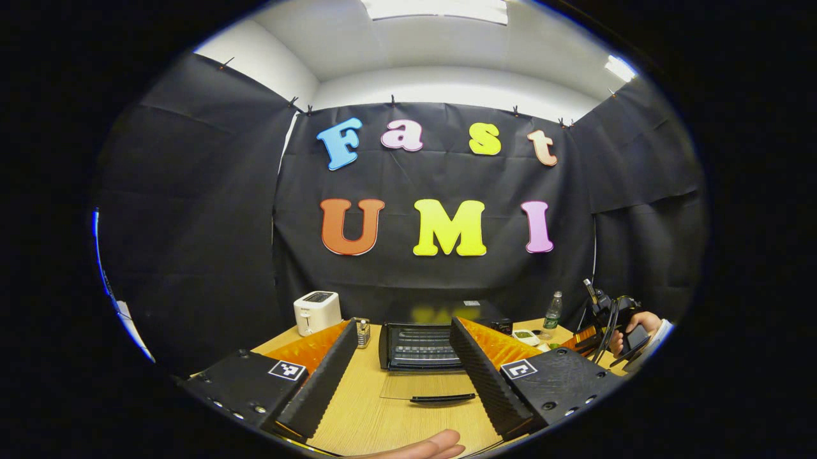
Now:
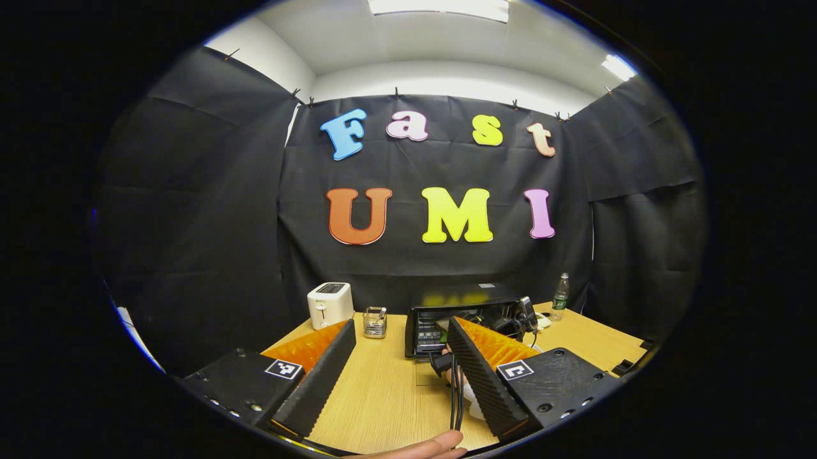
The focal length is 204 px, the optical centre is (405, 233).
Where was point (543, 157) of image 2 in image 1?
[544, 167]
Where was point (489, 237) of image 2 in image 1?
[482, 251]
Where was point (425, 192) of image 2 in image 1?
[418, 204]
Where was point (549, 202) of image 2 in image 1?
[548, 214]
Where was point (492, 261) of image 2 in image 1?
[485, 275]
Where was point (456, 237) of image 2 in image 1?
[447, 250]
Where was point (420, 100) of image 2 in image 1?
[416, 108]
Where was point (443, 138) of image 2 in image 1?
[439, 147]
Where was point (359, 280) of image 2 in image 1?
[349, 290]
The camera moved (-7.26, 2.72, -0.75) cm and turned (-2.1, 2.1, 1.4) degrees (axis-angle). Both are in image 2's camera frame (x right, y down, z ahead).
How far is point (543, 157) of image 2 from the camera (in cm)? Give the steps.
In image 1: (544, 167)
Lens distortion: too large to triangulate
Estimated depth ~ 90.1 cm
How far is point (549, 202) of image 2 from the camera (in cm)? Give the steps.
In image 1: (548, 214)
Lens distortion: too large to triangulate
Estimated depth ~ 87.5 cm
